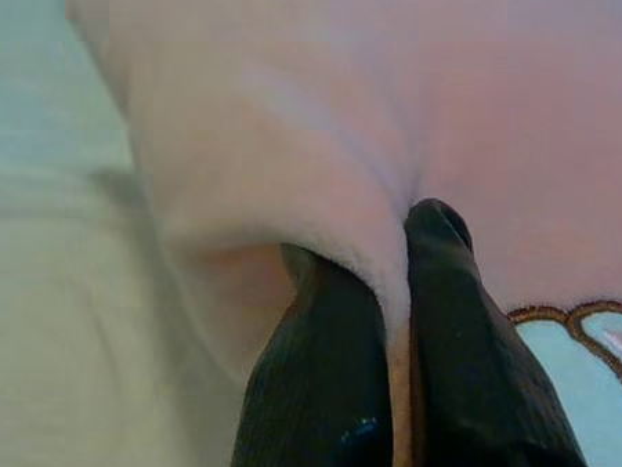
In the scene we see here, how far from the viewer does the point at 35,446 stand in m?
0.250

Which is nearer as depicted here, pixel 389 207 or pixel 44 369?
pixel 389 207

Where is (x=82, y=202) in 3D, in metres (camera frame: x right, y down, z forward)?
(-0.148, -0.020, 0.373)

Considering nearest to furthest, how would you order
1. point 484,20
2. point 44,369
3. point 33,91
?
point 484,20 < point 44,369 < point 33,91

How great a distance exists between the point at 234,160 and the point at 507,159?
0.064m

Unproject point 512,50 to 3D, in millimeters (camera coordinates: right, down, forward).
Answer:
(52, -47, 142)

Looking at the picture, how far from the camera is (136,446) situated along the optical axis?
0.256 meters

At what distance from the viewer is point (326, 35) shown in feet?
0.421

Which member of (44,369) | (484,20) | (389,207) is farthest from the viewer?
(44,369)

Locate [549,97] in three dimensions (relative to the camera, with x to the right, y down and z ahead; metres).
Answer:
(0.059, -0.034, 0.136)

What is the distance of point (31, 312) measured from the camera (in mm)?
302

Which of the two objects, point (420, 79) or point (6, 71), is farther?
point (6, 71)

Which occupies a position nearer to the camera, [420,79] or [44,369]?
[420,79]

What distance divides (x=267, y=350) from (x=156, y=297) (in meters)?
0.265

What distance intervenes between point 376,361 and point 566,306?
0.214ft

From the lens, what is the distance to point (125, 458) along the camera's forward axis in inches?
9.92

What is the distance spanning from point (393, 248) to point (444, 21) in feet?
0.307

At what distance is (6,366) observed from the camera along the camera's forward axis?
0.277 metres

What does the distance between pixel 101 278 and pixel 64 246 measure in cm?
3.6

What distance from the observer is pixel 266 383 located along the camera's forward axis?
6.5 cm

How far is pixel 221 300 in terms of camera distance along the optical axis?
10.7cm

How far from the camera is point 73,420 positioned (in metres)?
0.261

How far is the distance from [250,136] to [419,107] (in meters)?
0.045
